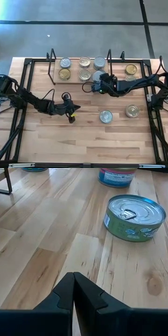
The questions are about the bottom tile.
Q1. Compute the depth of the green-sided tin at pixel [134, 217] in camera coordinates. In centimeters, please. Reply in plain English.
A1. Measured from the camera, the green-sided tin at pixel [134, 217] is 22.4 centimeters away.

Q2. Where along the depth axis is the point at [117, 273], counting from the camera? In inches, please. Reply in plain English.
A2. The point at [117, 273] lies at roughly 7.5 inches from the camera.

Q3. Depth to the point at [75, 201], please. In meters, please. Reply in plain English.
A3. In camera coordinates, the point at [75, 201] has a depth of 0.300 meters.

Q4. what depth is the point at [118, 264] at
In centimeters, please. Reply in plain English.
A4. In this image, the depth of the point at [118, 264] is roughly 20.0 centimeters.

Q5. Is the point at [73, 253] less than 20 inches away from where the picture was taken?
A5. Yes.

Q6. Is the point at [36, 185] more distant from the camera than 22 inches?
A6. No.

